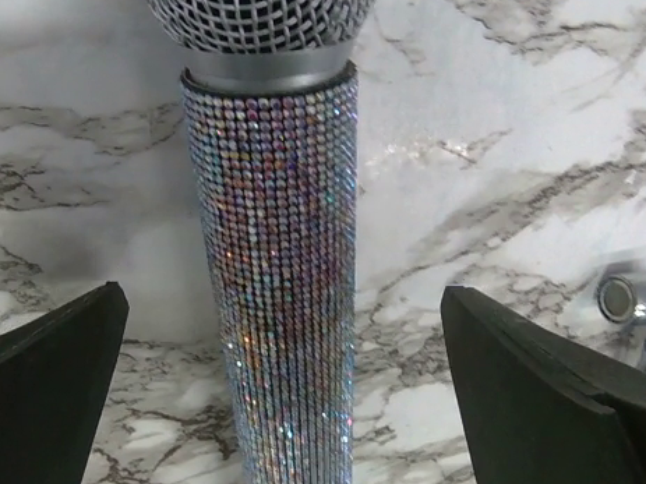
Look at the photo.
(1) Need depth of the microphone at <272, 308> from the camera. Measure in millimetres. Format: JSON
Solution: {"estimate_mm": 133}
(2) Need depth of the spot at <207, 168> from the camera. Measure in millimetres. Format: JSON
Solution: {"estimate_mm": 117}
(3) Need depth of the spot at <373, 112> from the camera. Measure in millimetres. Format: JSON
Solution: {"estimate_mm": 160}
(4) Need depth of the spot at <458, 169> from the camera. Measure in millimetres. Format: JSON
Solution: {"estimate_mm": 180}
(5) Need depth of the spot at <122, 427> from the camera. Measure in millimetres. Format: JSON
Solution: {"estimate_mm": 190}
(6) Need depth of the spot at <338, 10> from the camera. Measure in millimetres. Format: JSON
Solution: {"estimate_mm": 100}
